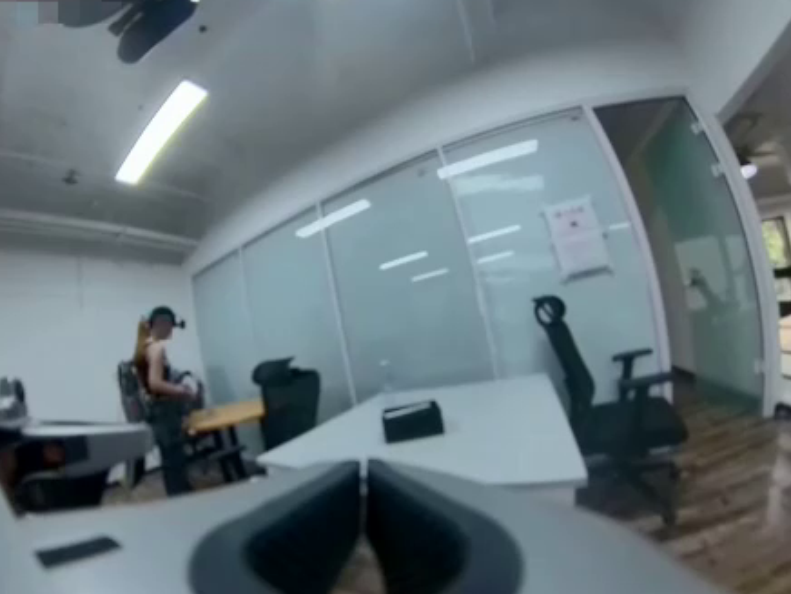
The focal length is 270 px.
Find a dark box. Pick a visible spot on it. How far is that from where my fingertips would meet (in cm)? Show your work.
Where the fingertips would meet: pixel (344, 458), depth: about 10.7 cm
Dark box: pixel (410, 418), depth: about 85.4 cm
Ahead = object depth - fingertip depth = 85.4 - 10.7 = 74.7 cm
Right of the fingertips: about 16.7 cm
Down from the fingertips: about 23.5 cm
Straight-line distance = sqrt(ahead^2 + right^2 + down^2) = sqrt(74.7^2 + 16.7^2 + 23.5^2) = 80.1 cm
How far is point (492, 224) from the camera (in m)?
1.614
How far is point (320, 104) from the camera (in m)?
2.174
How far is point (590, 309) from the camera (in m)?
1.355
